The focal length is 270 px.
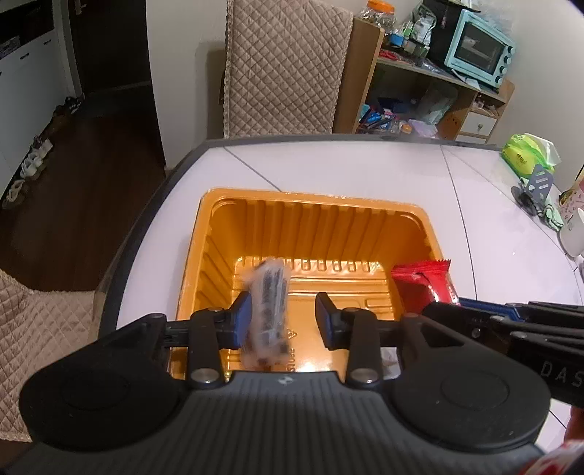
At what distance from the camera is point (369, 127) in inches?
38.20

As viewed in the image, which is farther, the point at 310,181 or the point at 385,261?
the point at 310,181

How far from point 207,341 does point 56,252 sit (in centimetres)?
146.0

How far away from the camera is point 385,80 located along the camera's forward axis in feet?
3.813

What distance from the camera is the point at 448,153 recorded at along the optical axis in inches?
18.84

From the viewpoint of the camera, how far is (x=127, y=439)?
0.035 m

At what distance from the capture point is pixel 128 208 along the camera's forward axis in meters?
1.225

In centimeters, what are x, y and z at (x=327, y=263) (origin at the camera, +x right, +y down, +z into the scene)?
(4.5, 3.3, 27.8)

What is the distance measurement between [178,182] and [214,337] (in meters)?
0.290

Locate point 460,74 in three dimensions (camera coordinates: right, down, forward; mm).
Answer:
(779, -693, 869)

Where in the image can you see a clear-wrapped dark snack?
(268, 311)

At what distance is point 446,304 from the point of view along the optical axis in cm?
13.0

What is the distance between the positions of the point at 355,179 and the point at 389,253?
139mm

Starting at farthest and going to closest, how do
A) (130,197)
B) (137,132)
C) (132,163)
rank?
(137,132) → (132,163) → (130,197)

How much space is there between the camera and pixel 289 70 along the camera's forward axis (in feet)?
2.775

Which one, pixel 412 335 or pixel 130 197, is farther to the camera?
pixel 130 197

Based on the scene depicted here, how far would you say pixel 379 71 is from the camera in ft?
3.688

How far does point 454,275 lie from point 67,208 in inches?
66.93
